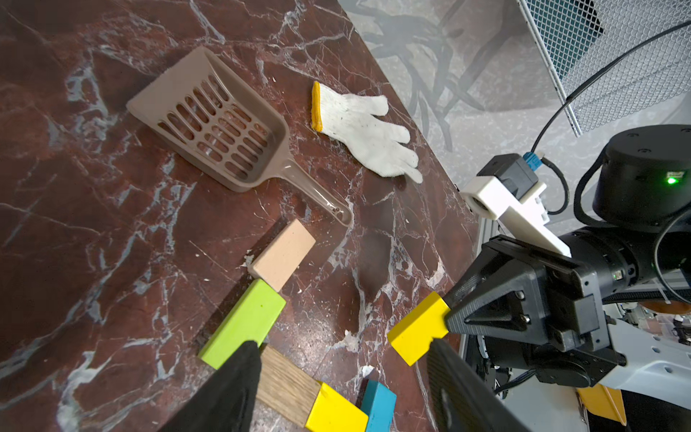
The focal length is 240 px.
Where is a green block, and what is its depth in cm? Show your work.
Pixel: (248, 323)
Edges: (227, 316), (262, 342)
Size in pixels = √((262 - 227)² + (342 - 316)²) = 44 px
Real size ≈ 3.2 cm
Distance from the camera = focal length · real size / size in pixels = 240 · 3.2 / 44 = 17.5 cm
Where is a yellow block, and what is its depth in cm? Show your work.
Pixel: (411, 335)
Edges: (397, 351), (447, 305)
Size in pixels = √((447 - 397)² + (351 - 305)²) = 68 px
Real size ≈ 5.9 cm
Distance from the camera = focal length · real size / size in pixels = 240 · 5.9 / 68 = 20.8 cm
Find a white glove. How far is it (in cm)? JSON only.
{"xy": [344, 119], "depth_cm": 32.7}
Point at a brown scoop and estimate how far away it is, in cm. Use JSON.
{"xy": [209, 116], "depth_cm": 21.5}
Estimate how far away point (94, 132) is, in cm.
16.5
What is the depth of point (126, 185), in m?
0.168
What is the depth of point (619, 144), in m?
0.190
